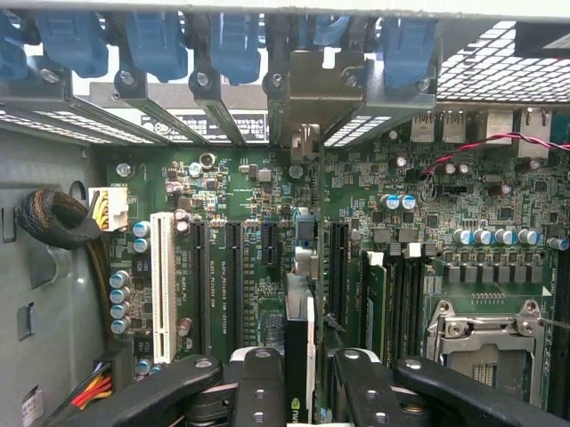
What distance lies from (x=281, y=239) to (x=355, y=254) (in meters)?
0.04

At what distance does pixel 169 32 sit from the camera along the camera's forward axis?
0.262 ft

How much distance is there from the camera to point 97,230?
0.542 ft

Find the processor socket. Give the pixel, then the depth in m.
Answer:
[485,334], 0.214 m

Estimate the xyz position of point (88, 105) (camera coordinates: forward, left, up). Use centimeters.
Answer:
(10.7, 6.1, 3.5)

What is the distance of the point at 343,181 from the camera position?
8.20 inches

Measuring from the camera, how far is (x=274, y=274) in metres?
0.21

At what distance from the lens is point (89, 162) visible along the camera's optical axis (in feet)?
0.65

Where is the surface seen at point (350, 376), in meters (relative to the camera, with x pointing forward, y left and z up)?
(0.092, -0.018, -0.042)

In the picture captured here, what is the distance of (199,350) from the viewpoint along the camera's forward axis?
0.21m

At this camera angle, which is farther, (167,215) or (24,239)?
(167,215)

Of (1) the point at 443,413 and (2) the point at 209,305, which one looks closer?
(1) the point at 443,413

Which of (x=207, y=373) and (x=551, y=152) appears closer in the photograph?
(x=207, y=373)

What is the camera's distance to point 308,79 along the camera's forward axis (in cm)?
9.4

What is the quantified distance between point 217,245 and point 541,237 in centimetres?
19.8

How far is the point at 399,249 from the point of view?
0.640 ft

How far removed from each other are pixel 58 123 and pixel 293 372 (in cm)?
12.9

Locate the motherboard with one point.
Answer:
[258,222]

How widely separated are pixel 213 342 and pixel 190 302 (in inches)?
1.10

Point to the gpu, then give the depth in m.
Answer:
(297, 356), 0.138 m
